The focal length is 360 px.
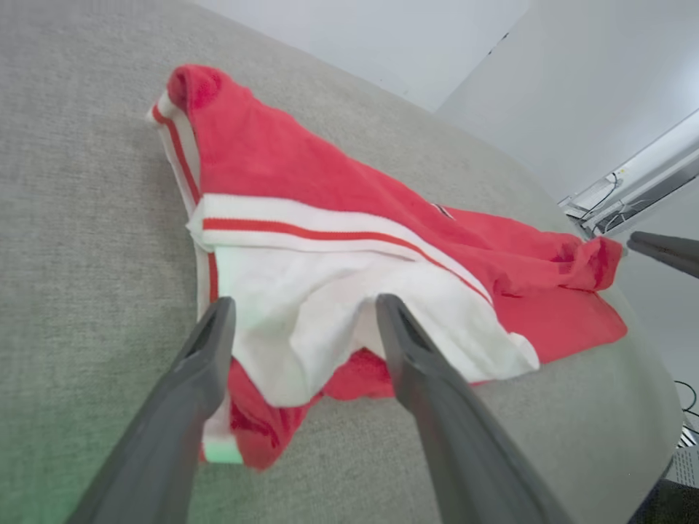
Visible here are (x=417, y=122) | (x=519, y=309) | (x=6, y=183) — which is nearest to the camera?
(x=6, y=183)

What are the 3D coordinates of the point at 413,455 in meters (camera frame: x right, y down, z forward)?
(0.028, 0.087, 0.167)

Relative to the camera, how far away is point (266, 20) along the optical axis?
0.481 m

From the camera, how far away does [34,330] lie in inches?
3.85

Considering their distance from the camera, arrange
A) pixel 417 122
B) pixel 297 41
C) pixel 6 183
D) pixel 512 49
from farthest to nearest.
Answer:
1. pixel 512 49
2. pixel 297 41
3. pixel 417 122
4. pixel 6 183

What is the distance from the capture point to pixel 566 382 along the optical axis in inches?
11.25

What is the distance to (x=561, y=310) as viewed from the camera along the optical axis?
1.081 ft

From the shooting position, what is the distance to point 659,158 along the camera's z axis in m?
1.827

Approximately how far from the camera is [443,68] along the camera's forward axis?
68.4cm

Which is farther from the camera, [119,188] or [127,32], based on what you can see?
[127,32]

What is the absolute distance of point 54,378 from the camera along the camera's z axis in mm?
96

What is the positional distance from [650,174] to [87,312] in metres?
2.518

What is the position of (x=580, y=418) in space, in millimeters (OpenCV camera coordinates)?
(167, 113, 278)

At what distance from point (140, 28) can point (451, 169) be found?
0.283 m

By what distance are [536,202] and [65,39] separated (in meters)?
0.500

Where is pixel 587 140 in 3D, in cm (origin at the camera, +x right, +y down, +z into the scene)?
(71.0, -36.7, 112.4)

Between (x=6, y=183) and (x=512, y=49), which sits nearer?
(x=6, y=183)

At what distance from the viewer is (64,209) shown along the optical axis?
0.390ft

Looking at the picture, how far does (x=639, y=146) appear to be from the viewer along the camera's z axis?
1.297 meters

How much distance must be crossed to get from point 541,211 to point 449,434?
0.469 m

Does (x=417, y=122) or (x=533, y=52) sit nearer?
(x=417, y=122)

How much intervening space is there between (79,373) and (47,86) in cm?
13.1

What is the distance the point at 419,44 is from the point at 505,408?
608 mm
